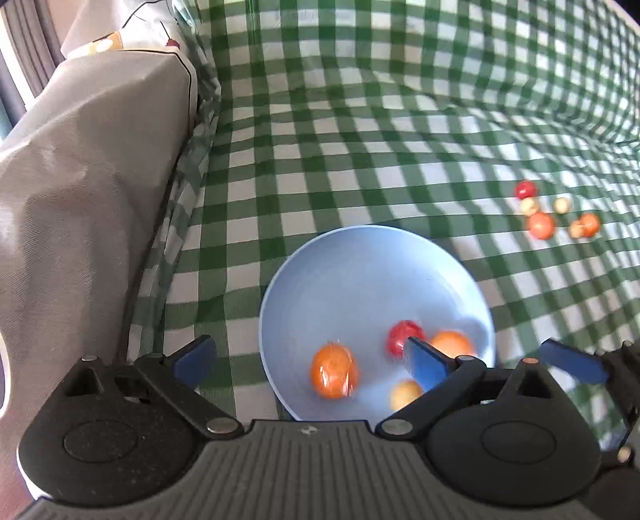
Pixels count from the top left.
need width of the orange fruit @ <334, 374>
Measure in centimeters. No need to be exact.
4 centimeters.

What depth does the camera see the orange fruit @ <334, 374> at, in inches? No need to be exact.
8 inches.

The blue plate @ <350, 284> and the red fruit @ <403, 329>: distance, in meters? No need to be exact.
0.06 meters.

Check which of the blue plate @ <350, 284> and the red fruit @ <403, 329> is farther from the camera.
The blue plate.

